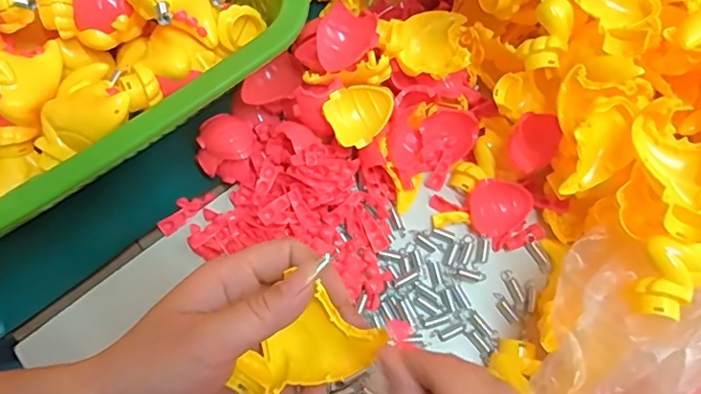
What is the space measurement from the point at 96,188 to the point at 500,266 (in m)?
0.294

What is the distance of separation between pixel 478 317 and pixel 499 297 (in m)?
0.021

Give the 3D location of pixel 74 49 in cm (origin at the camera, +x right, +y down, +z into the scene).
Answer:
(-19.3, -10.3, 36.7)

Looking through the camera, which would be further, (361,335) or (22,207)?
(22,207)

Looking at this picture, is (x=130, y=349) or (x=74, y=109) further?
(x=74, y=109)

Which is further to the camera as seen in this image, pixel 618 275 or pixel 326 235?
pixel 326 235

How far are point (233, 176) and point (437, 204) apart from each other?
0.478 ft

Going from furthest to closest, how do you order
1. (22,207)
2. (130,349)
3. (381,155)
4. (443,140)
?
1. (443,140)
2. (381,155)
3. (22,207)
4. (130,349)

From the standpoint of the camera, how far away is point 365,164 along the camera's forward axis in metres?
0.359

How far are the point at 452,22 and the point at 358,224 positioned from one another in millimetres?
160

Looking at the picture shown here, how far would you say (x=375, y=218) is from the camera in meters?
0.376

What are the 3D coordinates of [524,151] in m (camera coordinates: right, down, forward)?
(0.113, -0.030, 0.354)

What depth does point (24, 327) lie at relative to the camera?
0.360 m

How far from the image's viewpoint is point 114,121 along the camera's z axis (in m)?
0.308

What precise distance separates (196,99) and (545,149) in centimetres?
22.6

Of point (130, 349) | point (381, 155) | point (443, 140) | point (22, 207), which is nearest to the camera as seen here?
point (130, 349)

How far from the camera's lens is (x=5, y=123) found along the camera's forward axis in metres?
0.329

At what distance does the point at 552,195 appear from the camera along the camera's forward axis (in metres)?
0.378

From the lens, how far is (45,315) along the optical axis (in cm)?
36.3

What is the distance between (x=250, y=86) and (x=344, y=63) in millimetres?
75

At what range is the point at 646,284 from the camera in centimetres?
29.4

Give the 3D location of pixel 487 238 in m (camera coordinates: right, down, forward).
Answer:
(0.095, 0.029, 0.380)

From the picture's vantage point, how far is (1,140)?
0.328m
